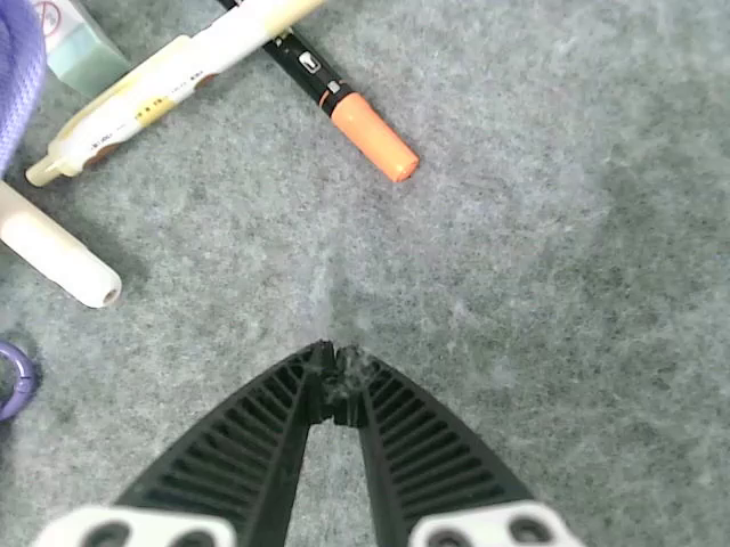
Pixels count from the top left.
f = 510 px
Q: Tell me the distance between the camera and the orange-tipped marker at pixel (368, 137). Measure in centimetres.
A: The orange-tipped marker at pixel (368, 137) is at a depth of 14.1 centimeters.
Q: What's the 3D distance point (118, 78) to the orange-tipped marker at pixel (368, 137), in centimetres?
A: A straight line from point (118, 78) to the orange-tipped marker at pixel (368, 137) would be 7.8 centimeters long.
Q: Point (266, 199) is how far from the camera, in centimetres?
A: In this image, the depth of point (266, 199) is roughly 14.7 centimeters.
Q: Estimate the distance between the camera and point (324, 136). Measure in centimetres.
A: The camera depth at point (324, 136) is 14.9 centimeters.
Q: the depth at point (542, 354), in centimetres?
A: By my estimate, point (542, 354) is 13.7 centimeters from the camera.
Q: What's the distance from my viewpoint to point (696, 335), in centimetres?
A: Point (696, 335) sits 13.6 centimeters from the camera.
Q: Compute the depth of point (76, 324) in camera coordinates. Measure in centimetres.
A: The camera's distance to point (76, 324) comes out to 14.3 centimeters.
Q: How far do you reckon point (542, 354) is from point (696, 335), in centimetres?
A: The direct distance between point (542, 354) and point (696, 335) works out to 4.1 centimeters.
